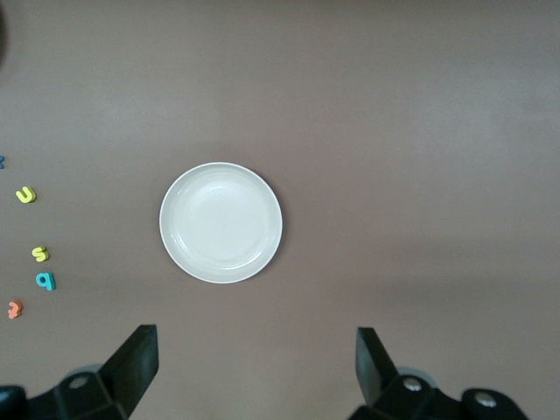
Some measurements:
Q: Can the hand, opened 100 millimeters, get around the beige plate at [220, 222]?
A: no
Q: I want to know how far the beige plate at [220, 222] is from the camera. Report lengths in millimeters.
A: 567 millimeters
